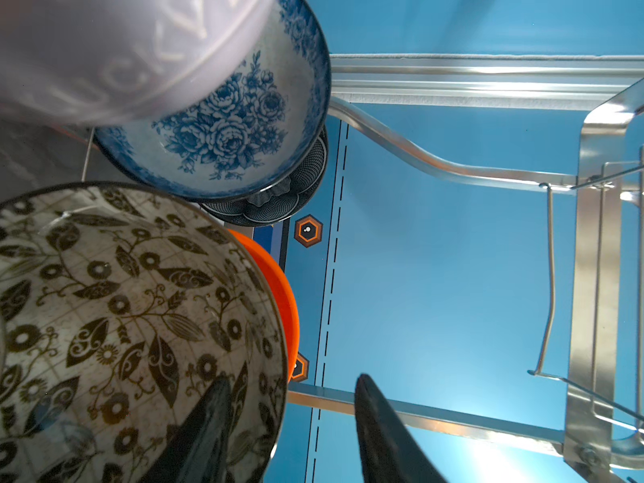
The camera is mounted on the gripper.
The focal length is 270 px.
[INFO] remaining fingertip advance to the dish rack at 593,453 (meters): 0.05
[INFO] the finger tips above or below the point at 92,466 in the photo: above
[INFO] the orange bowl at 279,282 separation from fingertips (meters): 0.06
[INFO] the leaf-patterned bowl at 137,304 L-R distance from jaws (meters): left by 0.08
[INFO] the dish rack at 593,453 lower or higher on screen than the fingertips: lower
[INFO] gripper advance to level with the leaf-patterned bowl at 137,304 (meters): 0.04
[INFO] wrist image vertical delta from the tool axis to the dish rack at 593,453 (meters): down by 0.13
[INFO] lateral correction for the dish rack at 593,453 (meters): right by 0.22
